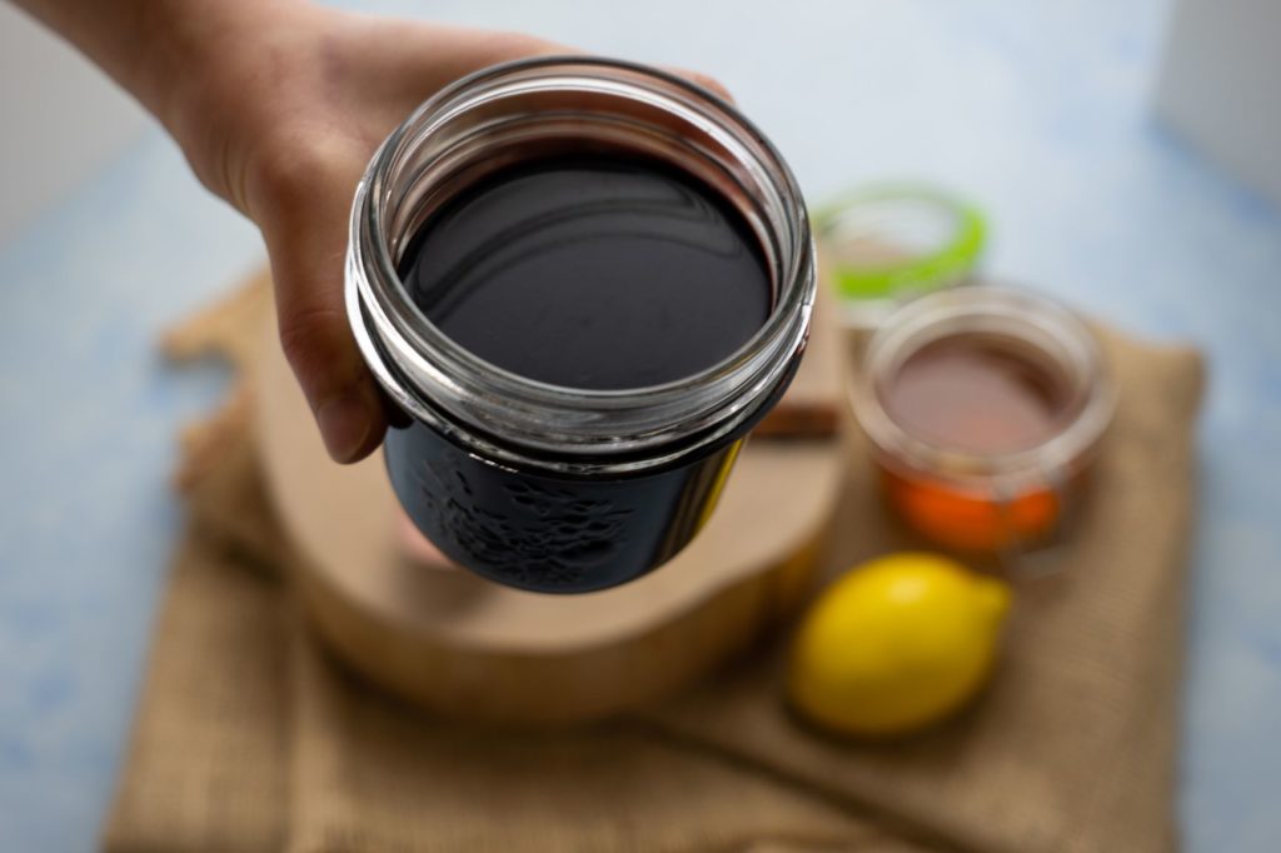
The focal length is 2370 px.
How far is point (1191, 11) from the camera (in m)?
0.945
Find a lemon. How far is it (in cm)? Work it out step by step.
Location: (896, 643)
Edges: (791, 699), (1006, 587)
Span in pixels = sqrt((1006 - 791)^2 + (699 - 587)^2) = 242 px
Real span ≈ 7.7 cm
Depth = focal length * real span / span in pixels = 2370 * 7.7 / 242 = 75.4 cm
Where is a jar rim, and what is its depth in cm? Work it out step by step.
Location: (542, 403)
Edges: (345, 290), (815, 287)
Span in pixels = sqrt((815 - 345)^2 + (290 - 287)^2) = 470 px
Real span ≈ 9.4 cm
Depth = focal length * real span / span in pixels = 2370 * 9.4 / 470 = 47.4 cm
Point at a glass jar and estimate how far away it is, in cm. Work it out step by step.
Location: (538, 434)
Edges: (546, 588), (588, 58)
Span in pixels = sqrt((588 - 546)^2 + (588 - 58)^2) = 532 px
Real span ≈ 11.0 cm
Depth = focal length * real span / span in pixels = 2370 * 11.0 / 532 = 49.0 cm
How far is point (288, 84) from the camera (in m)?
0.547
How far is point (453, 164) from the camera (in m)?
0.506
